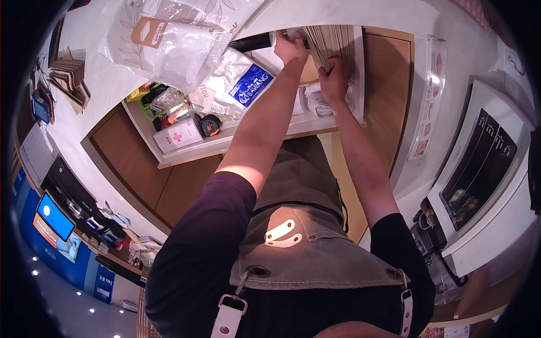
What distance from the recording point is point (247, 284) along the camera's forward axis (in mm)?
140

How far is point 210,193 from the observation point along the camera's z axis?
196 millimetres

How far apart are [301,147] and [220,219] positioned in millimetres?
471

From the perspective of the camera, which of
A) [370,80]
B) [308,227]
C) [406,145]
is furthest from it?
[370,80]

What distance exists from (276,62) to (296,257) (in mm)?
560

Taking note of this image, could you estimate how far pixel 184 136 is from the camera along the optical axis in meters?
0.609

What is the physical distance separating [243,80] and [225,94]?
8.3 cm

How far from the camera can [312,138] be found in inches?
25.18

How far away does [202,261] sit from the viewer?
140mm

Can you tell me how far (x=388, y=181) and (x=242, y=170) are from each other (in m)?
0.293

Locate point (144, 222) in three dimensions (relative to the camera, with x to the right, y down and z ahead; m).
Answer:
(-0.480, 0.188, 0.470)

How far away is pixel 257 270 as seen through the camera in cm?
16.5

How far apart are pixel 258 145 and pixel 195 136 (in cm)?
45.9

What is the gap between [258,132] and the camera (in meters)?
0.276

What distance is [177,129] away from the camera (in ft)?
1.919

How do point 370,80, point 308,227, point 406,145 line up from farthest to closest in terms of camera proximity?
point 370,80 > point 406,145 > point 308,227

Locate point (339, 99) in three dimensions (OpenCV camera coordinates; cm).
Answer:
(16.6, -18.9, 41.2)

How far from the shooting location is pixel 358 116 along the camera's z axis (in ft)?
1.825

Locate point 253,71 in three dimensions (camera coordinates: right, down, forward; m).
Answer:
(-0.075, -0.307, 0.475)

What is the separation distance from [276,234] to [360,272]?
0.163 m

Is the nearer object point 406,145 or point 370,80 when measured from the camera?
point 406,145
